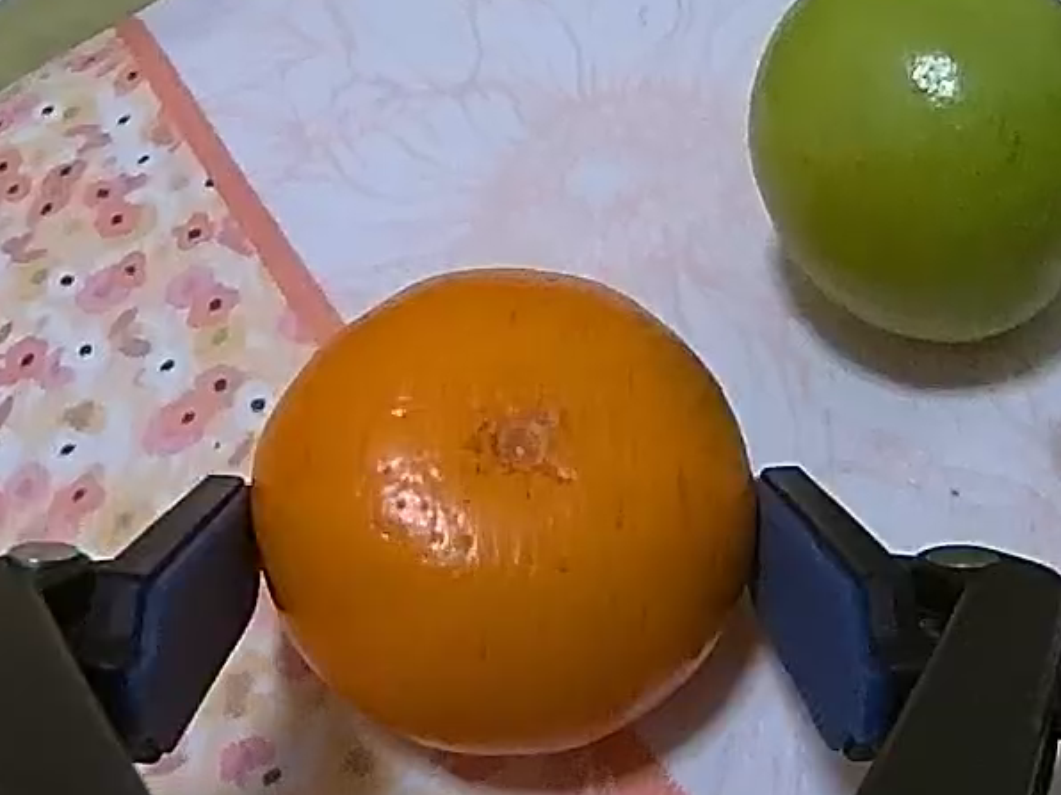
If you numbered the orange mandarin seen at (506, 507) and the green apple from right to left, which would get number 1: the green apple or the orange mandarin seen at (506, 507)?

the green apple

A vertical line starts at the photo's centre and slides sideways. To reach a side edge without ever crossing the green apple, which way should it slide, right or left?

left

